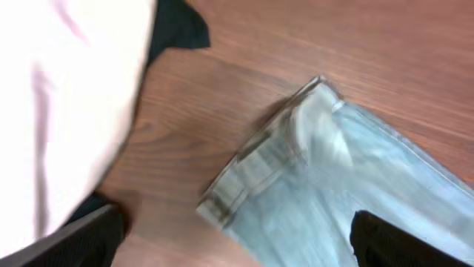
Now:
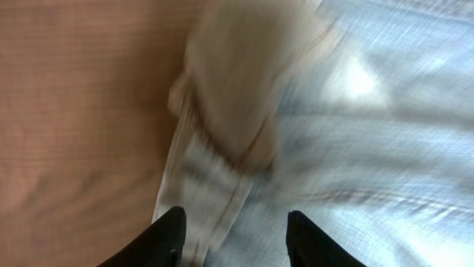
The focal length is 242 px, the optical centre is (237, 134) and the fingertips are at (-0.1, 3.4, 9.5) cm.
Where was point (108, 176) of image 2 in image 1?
[208, 145]
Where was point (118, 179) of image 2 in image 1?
[212, 148]
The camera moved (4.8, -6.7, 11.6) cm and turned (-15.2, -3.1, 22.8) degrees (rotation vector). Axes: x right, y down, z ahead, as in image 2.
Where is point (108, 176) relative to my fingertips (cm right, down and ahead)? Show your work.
In image 1: (208, 145)
Lens distortion: small
Corrected for the turn = (208, 145) rotated by (15.2, 3.1, -22.8) degrees = (214, 90)
Disparity in x = 214 - 108 = 106 px
Pixels from centre = 214 - 237 = -23 px
Depth = (focal length * move right - pixels from centre * move ahead) / disparity = (242 * 4.8 - (-23) * 11.6) / 106 = (1161.6 - (-266.8)) / 106 = 1428.4 / 106 = 13.5 cm
Right of the camera = (x - centre x) * depth / focal length = (108 - 237) * 13.5 / 242 = -7.2 cm
Down from the camera = (y - centre y) * depth / focal length = (176 - 134) * 13.5 / 242 = 2.3 cm
From the fingertips = (right, down, depth) - fingertips = (-7.2, 2.3, 13.5) - (-0.1, 3.4, 9.5) = (-7.1, -1.1, 4.0) cm
Between the fingers? no
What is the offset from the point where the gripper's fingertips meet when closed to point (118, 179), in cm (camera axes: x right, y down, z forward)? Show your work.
In image 1: (212, 148)
Lens distortion: small
Corrected for the turn = (212, 148) rotated by (15.2, 3.1, -22.8) degrees = (219, 91)
Disparity in x = 219 - 118 = 101 px
Pixels from centre = 219 - 237 = -18 px
Depth = (focal length * move right - pixels from centre * move ahead) / disparity = (242 * 4.8 - (-18) * 11.6) / 101 = (1161.6 - (-208.8)) / 101 = 1370.4 / 101 = 13.6 cm
Right of the camera = (x - centre x) * depth / focal length = (118 - 237) * 13.6 / 242 = -6.7 cm
Down from the camera = (y - centre y) * depth / focal length = (179 - 134) * 13.6 / 242 = 2.5 cm
From the fingertips = (right, down, depth) - fingertips = (-6.7, 2.5, 13.6) - (-0.1, 3.4, 9.5) = (-6.6, -0.9, 4.1) cm
Between the fingers? no
